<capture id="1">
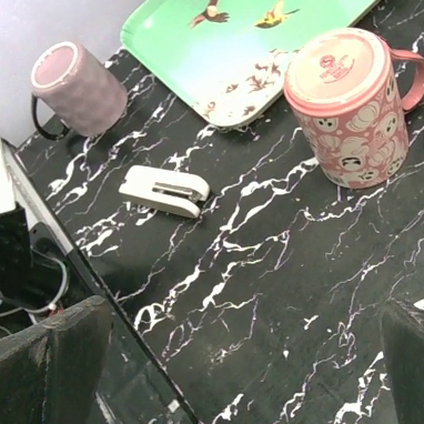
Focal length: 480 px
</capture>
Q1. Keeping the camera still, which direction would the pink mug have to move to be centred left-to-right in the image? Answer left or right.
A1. Left

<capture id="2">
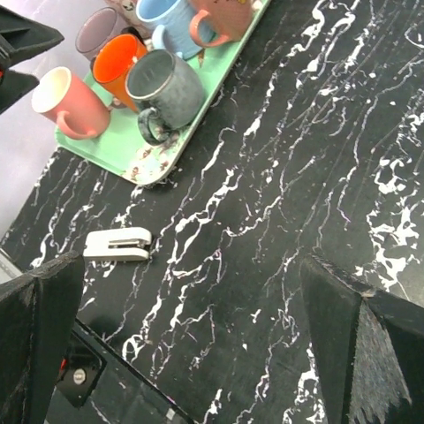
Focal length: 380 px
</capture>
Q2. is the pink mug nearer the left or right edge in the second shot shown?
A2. Left

